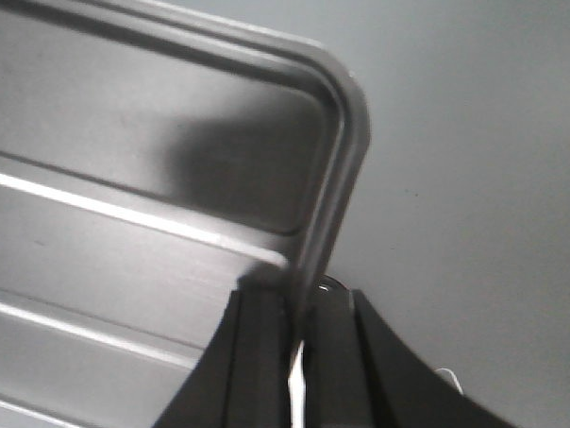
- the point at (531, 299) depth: 92.9 cm
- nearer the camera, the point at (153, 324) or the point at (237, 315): the point at (237, 315)
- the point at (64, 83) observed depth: 11.9 cm
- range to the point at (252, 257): 12.7 cm
